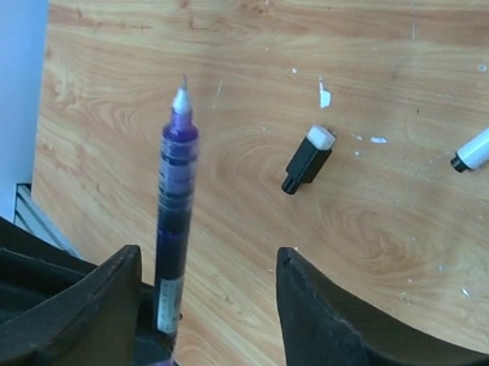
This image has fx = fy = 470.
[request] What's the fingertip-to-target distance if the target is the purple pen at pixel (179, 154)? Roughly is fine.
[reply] Close to 5 centimeters.
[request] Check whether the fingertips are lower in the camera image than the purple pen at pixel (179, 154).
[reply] Yes.
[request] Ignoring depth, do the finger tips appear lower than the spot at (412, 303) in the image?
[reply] No.
